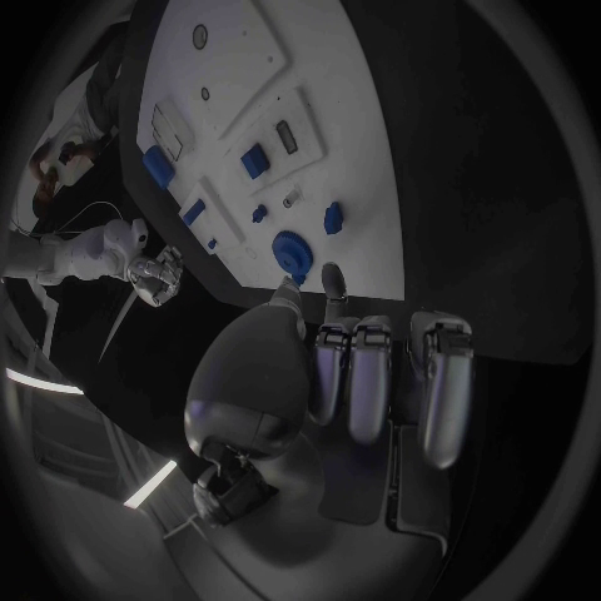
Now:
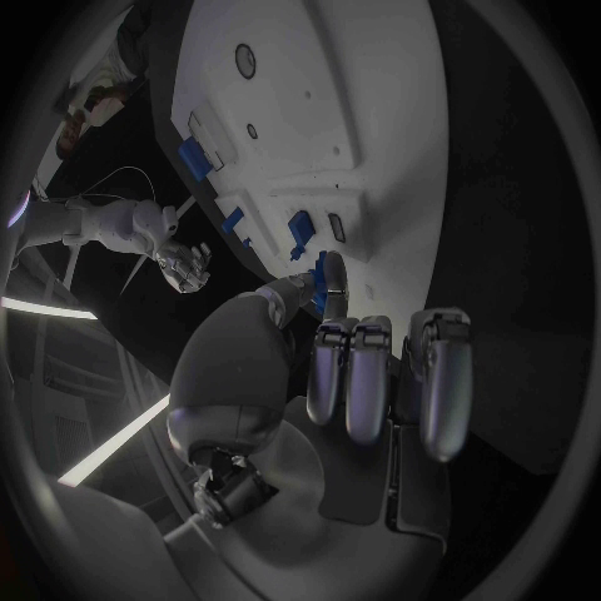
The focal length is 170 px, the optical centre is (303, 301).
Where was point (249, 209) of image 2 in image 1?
[210, 195]
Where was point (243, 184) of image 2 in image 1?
[202, 171]
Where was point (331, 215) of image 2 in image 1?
[278, 126]
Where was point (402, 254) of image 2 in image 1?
[352, 126]
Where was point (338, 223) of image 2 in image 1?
[287, 130]
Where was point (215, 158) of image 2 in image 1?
[175, 143]
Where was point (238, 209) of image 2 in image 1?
[199, 201]
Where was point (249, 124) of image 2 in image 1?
[203, 88]
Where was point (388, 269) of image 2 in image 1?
[346, 158]
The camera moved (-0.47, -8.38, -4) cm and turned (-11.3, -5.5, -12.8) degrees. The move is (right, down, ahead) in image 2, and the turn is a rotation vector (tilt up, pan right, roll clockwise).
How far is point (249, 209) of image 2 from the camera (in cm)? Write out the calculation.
In image 1: (210, 195)
Lens distortion: too large to triangulate
Depth by eye ≈ 23.1 cm
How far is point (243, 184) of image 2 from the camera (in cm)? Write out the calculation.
In image 1: (202, 171)
Lens distortion: too large to triangulate
Depth by eye ≈ 21.0 cm
